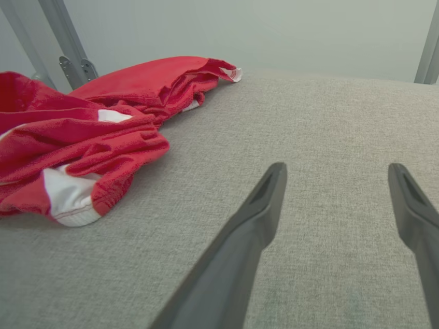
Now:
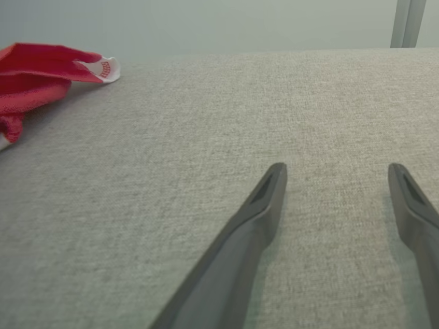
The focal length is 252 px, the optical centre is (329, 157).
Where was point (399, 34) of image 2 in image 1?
[422, 73]
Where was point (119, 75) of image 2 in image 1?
[240, 78]
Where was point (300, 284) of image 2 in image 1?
[333, 172]
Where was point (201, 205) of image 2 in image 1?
[294, 143]
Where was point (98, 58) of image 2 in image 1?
[234, 68]
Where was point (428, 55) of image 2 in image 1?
[425, 92]
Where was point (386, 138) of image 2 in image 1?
[381, 131]
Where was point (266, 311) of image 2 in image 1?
[320, 177]
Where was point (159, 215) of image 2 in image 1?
[278, 144]
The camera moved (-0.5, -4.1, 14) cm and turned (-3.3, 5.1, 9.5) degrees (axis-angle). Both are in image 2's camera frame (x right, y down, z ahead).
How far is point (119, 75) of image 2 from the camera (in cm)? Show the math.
Match in image 1: (240, 78)
Lens distortion: too large to triangulate
Depth by eye ≈ 20.2 cm
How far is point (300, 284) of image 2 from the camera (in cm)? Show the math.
Match in image 1: (333, 172)
Lens distortion: small
Without the rotation = (333, 172) rotated by (3.3, -5.1, -9.5) degrees = (312, 159)
Shift in y = 159 − 284 = -125 px
Pixels from centre = 159 − 157 = 2 px
Depth = (focal length × move down − pixels from centre × move ahead) / shift = (252 × (-4.1) − 2 × 14) / (-125) = (-1033.2 − 28) / (-125) = -1061.2 / (-125) = 8.5 cm
